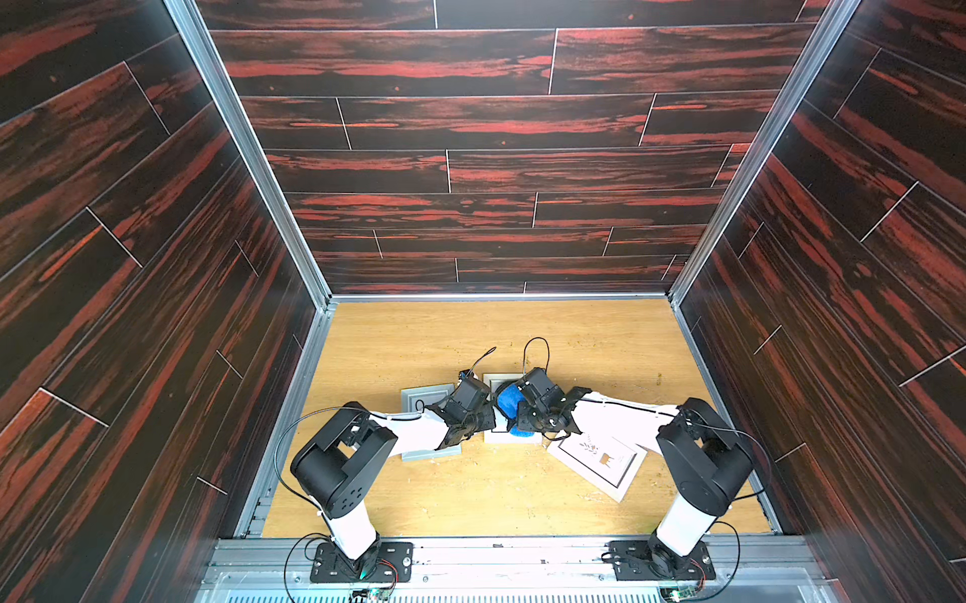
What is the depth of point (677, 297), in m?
1.235
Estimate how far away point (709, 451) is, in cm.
50.1
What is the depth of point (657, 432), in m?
0.493
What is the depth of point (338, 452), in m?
0.503
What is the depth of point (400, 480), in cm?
85.9
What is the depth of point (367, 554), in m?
0.650
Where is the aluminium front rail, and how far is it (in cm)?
(440, 568), 74.8 cm
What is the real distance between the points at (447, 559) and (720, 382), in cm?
85.7
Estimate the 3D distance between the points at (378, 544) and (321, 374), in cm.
53.8
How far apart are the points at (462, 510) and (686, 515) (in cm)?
45.5
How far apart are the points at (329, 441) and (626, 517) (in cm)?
66.4
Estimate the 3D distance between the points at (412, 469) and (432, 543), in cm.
16.6
